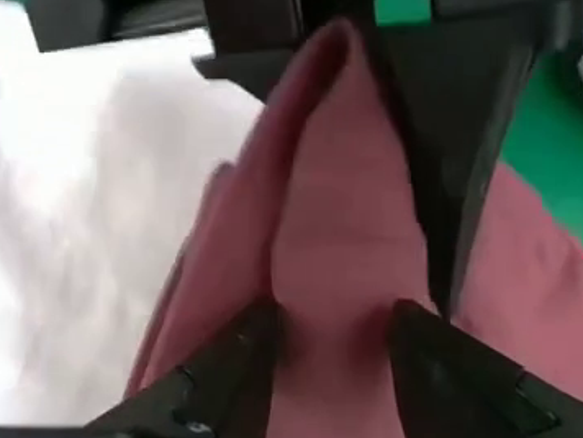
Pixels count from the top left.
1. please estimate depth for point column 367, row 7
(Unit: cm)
12.5
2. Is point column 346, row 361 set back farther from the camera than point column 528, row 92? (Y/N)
N
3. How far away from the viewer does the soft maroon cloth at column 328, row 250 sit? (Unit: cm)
10.6
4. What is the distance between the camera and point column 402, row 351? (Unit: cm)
10.3
